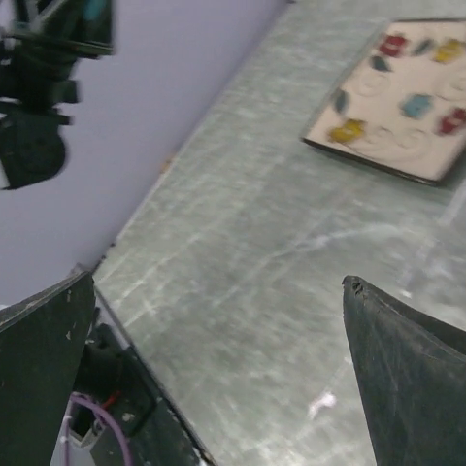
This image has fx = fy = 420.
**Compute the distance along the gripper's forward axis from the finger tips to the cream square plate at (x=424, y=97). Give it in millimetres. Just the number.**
353

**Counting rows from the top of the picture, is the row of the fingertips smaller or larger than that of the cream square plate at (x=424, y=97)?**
larger

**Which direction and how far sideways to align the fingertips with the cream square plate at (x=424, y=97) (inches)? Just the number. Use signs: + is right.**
9.0

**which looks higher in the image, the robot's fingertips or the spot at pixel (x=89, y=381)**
the robot's fingertips

